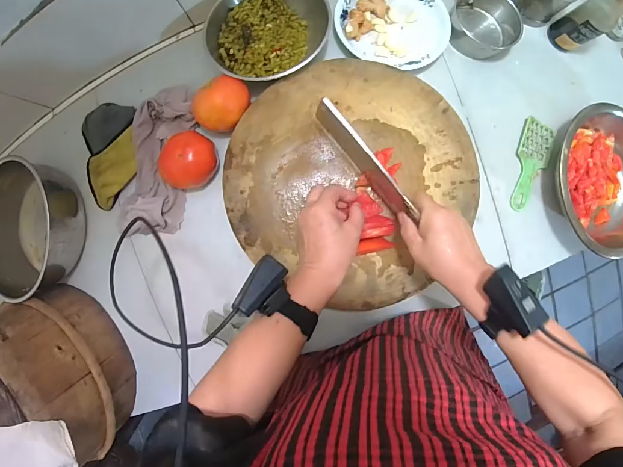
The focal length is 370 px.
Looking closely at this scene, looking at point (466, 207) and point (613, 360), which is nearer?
point (466, 207)

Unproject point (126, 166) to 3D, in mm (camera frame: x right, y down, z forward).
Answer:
(-317, -116, 565)

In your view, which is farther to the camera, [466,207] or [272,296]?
[466,207]

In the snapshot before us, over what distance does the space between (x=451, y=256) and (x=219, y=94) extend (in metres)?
0.382

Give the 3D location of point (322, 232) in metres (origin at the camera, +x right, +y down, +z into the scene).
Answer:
(0.013, -0.001, 0.438)

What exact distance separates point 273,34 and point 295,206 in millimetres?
281

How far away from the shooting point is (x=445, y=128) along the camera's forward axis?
0.505 metres

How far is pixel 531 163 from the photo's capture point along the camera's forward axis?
55.3cm

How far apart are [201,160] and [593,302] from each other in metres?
1.705

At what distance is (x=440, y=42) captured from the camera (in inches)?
20.72

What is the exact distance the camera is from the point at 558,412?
0.274 m

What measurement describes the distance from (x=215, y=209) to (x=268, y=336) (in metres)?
0.280

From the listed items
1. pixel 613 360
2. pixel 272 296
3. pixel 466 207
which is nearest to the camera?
pixel 272 296

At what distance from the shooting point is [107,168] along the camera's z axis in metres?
0.565

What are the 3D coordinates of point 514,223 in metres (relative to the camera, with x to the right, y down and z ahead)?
(0.345, -0.023, 0.566)

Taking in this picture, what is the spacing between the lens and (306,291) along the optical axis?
42.7 cm

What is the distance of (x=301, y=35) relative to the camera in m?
0.550

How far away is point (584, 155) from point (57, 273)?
0.942 meters

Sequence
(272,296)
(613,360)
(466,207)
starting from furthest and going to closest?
1. (613,360)
2. (466,207)
3. (272,296)

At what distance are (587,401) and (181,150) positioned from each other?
58.6cm

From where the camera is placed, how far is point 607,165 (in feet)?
1.755

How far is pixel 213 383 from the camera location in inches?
13.55
